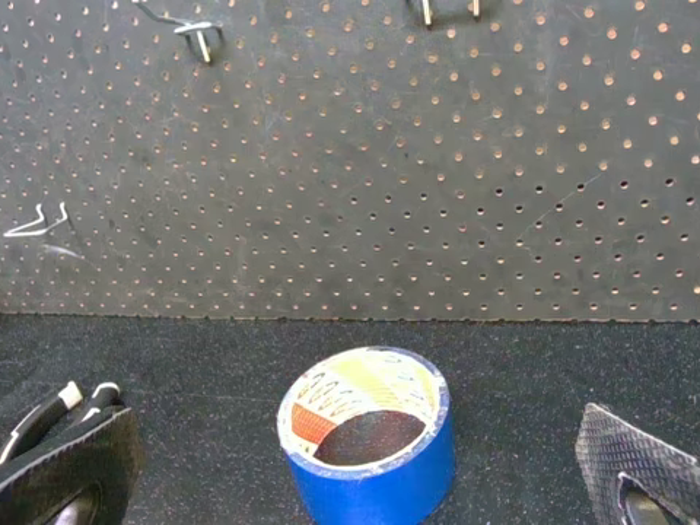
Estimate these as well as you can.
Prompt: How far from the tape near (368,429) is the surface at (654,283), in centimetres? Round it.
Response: Best guess: 22 centimetres.

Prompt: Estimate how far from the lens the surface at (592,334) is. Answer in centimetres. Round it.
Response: The depth is 34 centimetres.

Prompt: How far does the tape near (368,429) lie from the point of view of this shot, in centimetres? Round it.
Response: It's 30 centimetres away.

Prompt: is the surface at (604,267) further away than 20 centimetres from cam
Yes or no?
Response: Yes

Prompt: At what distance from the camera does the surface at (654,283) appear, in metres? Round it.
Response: Roughly 0.32 metres.

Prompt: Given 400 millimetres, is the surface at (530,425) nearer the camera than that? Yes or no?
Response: Yes

